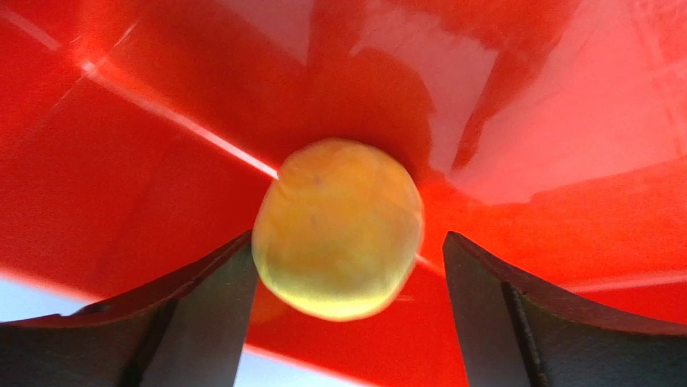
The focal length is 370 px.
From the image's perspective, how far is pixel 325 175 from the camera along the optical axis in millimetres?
120

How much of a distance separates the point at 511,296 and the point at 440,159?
0.066m

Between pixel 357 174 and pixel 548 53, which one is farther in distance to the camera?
pixel 357 174

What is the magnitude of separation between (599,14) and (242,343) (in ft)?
0.450

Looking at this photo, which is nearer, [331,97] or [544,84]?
[544,84]

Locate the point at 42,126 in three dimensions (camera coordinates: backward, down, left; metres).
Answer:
(-0.127, -0.023, 0.102)

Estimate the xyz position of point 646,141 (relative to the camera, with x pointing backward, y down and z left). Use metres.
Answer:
(-0.109, -0.016, -0.093)

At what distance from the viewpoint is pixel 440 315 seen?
0.215 meters

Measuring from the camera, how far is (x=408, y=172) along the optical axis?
0.150m

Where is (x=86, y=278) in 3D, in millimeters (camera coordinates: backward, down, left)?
(-127, 29, 87)

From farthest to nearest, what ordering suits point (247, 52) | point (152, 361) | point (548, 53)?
point (247, 52) → point (548, 53) → point (152, 361)

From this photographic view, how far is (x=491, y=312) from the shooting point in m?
0.097

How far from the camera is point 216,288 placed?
0.327 feet

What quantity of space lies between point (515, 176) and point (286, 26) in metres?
0.097

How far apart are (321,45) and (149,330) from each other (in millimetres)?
84

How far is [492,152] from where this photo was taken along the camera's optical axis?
12.9cm

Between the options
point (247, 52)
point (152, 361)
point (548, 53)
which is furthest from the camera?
point (247, 52)

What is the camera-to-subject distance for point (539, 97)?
0.105 m

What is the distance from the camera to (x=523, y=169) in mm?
133

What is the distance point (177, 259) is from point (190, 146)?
0.047 m

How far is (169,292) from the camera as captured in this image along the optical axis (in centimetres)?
8.5

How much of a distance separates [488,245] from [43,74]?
198 millimetres

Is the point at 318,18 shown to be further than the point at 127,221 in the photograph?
No
